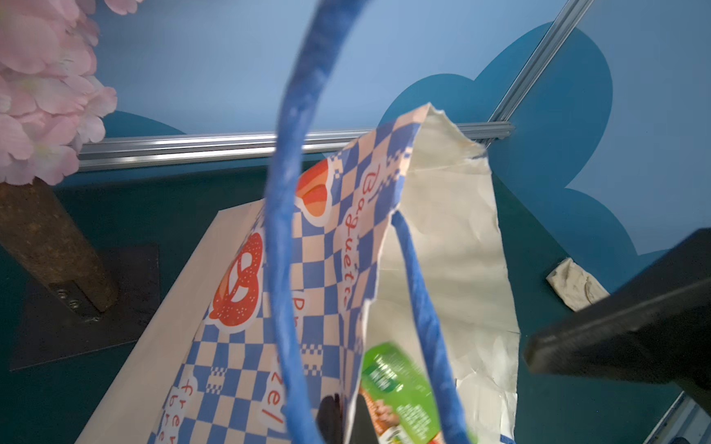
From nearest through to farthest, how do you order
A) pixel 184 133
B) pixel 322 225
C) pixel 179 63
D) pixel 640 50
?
pixel 322 225 < pixel 179 63 < pixel 184 133 < pixel 640 50

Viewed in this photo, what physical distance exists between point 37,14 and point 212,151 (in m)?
0.347

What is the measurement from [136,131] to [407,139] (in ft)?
1.646

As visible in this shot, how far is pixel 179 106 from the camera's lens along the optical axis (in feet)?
1.420

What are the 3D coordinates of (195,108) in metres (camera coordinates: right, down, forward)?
(-0.260, -0.171, 0.448)

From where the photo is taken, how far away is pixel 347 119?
59.7cm

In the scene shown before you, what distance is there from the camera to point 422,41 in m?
0.538

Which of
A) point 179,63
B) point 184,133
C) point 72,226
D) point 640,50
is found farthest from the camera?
point 640,50

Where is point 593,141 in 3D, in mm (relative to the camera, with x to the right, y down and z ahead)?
(529, -166, 636)

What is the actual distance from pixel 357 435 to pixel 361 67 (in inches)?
21.98

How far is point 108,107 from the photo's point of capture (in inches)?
7.66

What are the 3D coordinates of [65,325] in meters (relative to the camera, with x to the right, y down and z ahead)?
(-0.343, 0.114, 0.306)

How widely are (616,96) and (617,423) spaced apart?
58.1 centimetres

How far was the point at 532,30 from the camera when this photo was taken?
631 mm

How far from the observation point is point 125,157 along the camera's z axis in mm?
409

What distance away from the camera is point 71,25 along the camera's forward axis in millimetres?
152

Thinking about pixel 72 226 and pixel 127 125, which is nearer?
pixel 72 226

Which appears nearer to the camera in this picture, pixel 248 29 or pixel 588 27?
pixel 248 29

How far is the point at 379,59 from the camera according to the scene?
0.529 metres

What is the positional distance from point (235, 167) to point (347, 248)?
0.480 metres

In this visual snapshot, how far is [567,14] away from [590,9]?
40 millimetres

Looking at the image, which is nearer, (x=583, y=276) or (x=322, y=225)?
(x=322, y=225)

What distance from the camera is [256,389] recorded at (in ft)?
0.425
